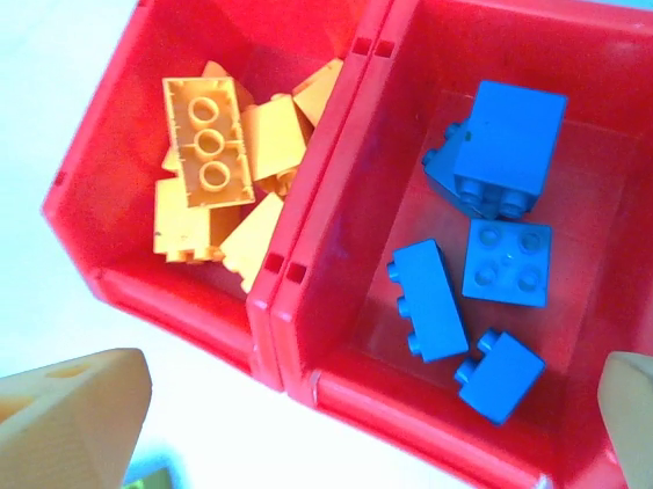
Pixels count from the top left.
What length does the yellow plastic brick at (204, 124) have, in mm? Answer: Around 63mm.
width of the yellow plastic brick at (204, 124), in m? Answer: Around 0.032m.
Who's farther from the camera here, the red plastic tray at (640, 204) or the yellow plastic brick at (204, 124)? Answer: The yellow plastic brick.
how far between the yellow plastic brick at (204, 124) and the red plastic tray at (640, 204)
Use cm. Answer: Around 19.2cm.
